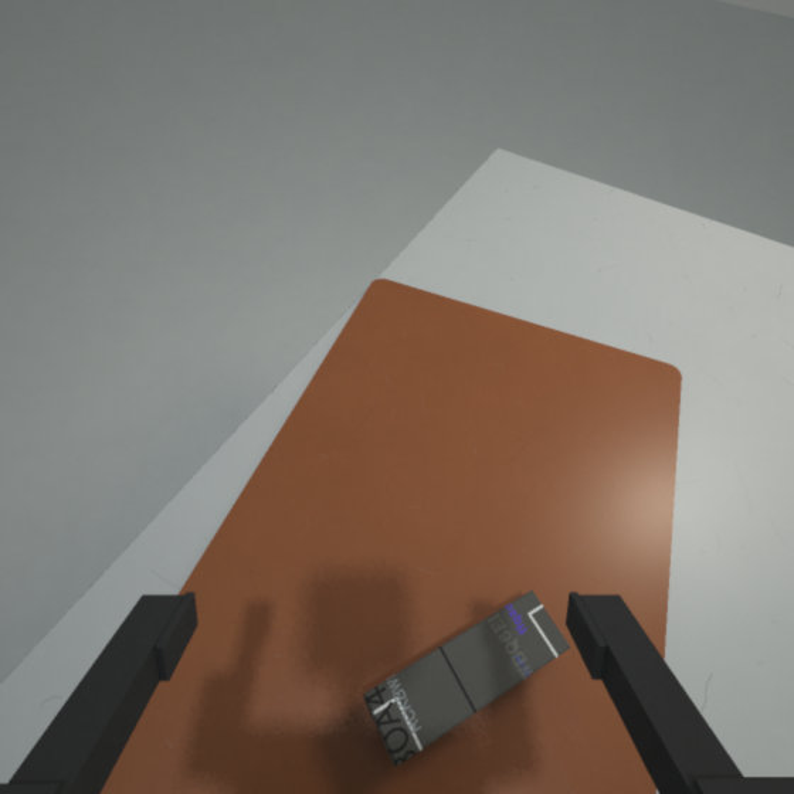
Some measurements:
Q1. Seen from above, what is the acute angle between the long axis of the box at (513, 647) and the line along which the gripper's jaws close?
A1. 29 deg

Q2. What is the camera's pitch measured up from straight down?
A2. 36 deg

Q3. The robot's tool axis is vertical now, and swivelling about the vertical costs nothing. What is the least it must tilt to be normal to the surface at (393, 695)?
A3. 0 deg

